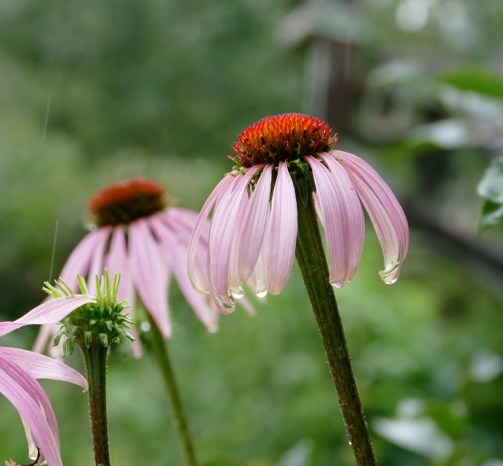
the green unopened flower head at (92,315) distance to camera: 22.9 cm
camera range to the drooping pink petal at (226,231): 23.7 cm
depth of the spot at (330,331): 24.3 cm
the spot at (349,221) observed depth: 23.1 cm
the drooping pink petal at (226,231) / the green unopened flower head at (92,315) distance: 5.0 cm
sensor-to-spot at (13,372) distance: 21.8 cm
